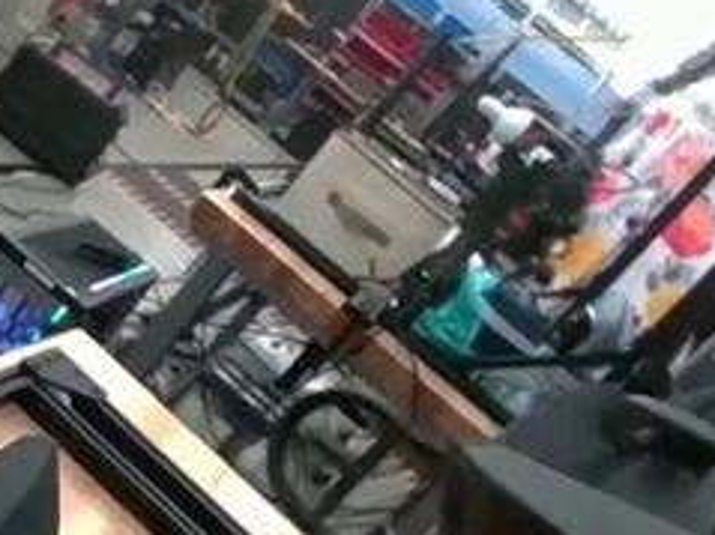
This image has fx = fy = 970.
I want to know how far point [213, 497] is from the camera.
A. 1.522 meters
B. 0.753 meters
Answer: B
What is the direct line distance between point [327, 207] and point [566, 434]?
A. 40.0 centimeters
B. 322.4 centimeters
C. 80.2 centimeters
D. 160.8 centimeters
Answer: D
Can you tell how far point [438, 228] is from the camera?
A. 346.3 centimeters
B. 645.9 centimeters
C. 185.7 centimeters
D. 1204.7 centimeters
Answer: C
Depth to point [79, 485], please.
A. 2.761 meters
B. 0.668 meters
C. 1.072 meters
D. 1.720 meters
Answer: B
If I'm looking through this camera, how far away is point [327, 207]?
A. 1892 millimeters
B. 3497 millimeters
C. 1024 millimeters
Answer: A
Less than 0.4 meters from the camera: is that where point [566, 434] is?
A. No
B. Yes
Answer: B
